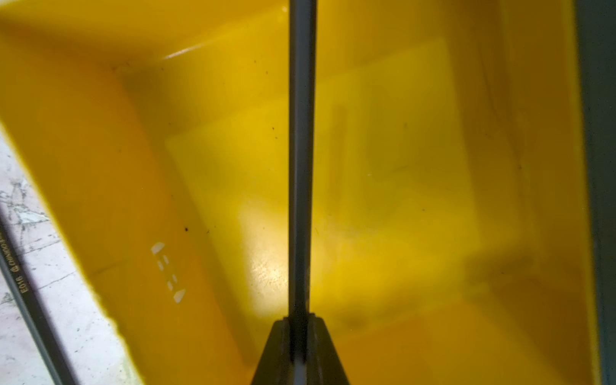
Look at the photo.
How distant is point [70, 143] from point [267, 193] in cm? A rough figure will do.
8 cm.
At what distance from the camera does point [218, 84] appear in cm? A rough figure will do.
13 cm.
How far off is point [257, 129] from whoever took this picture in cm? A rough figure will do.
13 cm.
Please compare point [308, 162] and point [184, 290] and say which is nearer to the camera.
Point [308, 162].
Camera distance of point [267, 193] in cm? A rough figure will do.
14 cm.
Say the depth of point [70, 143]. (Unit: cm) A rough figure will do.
8 cm.
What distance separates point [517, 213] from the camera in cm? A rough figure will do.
16 cm.
